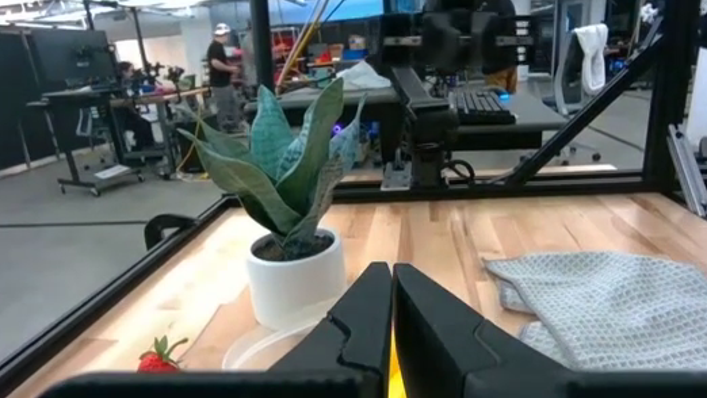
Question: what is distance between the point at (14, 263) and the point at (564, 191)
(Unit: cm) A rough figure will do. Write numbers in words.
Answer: Two hundred ninety-six centimetres.

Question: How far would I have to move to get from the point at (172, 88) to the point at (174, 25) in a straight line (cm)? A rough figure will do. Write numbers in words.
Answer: One hundred three centimetres.

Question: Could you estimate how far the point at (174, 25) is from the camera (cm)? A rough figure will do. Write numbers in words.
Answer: Four hundred seventy-eight centimetres.

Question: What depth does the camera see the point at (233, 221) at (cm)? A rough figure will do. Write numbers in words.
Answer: Sixty-seven centimetres.

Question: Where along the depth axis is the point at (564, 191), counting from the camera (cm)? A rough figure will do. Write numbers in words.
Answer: Seventy centimetres.

